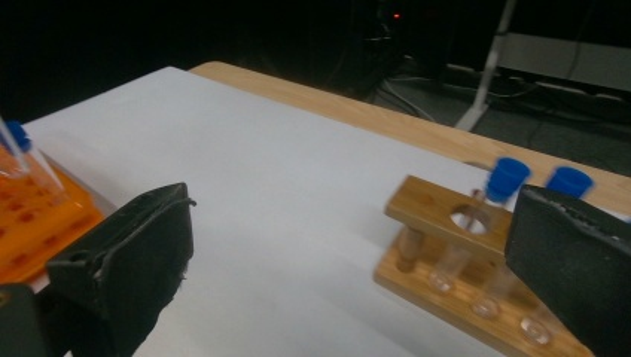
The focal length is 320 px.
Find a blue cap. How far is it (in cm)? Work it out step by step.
Location: (511, 171)
Edges: (494, 201), (517, 161)
Size in pixels = √((517 − 494)² + (201 − 161)²) = 46 px
Real size ≈ 2.2 cm
Depth = focal length × real size ÷ size in pixels = 320 × 2.2 ÷ 46 = 15.3 cm
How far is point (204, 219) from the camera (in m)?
0.307
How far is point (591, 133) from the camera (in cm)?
147.9
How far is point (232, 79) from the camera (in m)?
0.594
